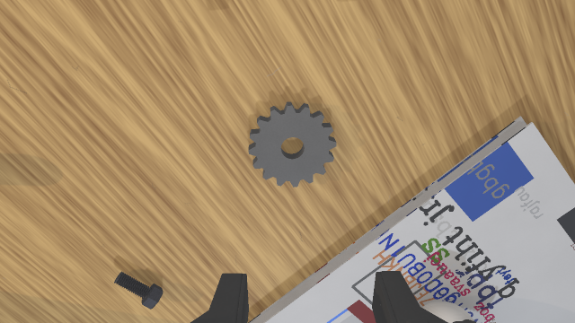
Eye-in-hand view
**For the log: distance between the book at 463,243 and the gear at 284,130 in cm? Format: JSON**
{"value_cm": 13.1}

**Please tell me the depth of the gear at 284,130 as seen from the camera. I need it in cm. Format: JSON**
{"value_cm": 20.5}

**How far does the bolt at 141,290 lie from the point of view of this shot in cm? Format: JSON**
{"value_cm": 24.1}

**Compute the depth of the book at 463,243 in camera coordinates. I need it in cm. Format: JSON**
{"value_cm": 23.8}

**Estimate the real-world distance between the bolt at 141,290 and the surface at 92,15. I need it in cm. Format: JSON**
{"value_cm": 15.8}

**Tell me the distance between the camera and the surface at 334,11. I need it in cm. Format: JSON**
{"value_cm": 18.9}

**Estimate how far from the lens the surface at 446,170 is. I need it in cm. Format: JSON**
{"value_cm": 22.9}

